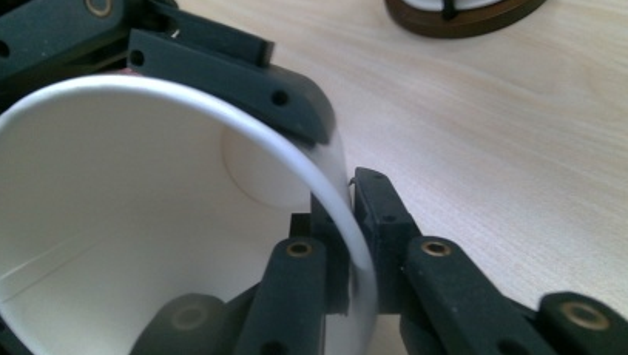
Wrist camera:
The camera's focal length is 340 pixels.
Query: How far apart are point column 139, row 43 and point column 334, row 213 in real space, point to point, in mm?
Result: approx. 57 millimeters
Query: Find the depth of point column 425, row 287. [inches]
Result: approx. 2.4 inches
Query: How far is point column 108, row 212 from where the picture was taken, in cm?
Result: approx. 11.7 centimeters
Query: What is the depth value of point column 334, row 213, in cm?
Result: approx. 7.2 centimeters
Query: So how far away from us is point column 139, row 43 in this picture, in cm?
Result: approx. 7.5 centimeters
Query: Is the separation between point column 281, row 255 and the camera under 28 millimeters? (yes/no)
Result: no
